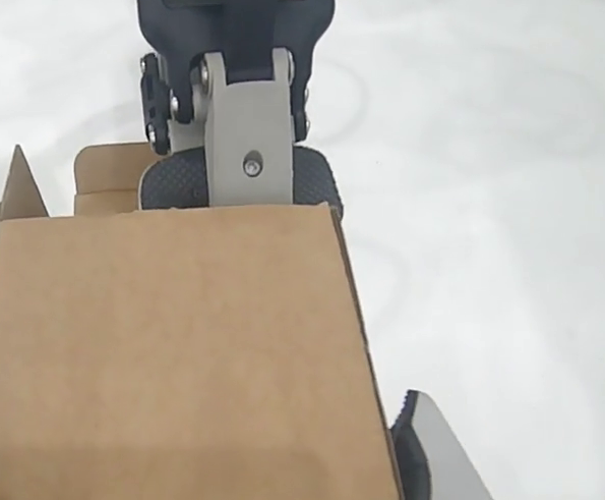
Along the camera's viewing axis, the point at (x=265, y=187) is 5.1 in out.
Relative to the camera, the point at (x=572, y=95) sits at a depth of 13.3 in.
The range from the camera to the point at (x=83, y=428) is 3.2 in.
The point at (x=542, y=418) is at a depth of 8.0 in.
